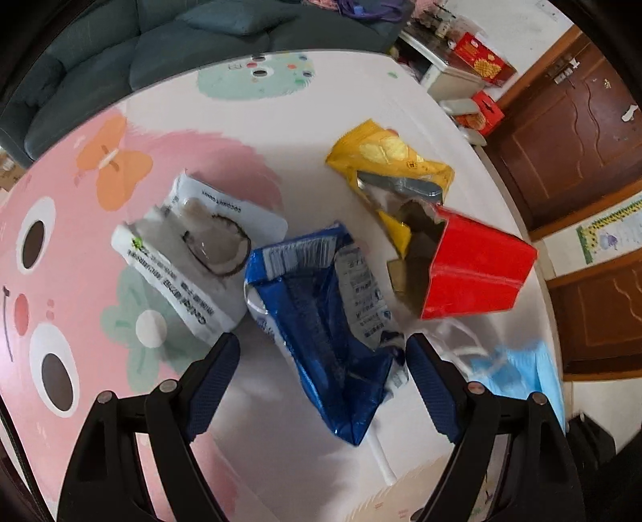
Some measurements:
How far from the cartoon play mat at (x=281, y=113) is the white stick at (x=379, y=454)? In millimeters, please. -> 249
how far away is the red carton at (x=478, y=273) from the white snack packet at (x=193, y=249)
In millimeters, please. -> 149
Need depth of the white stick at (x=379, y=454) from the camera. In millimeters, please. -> 120
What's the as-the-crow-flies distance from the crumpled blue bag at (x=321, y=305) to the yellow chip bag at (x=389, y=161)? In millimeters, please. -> 111
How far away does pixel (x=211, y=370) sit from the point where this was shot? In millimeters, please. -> 88
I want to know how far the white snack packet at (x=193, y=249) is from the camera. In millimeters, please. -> 119
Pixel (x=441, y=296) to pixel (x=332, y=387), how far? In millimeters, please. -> 68
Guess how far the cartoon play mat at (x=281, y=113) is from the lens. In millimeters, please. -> 162
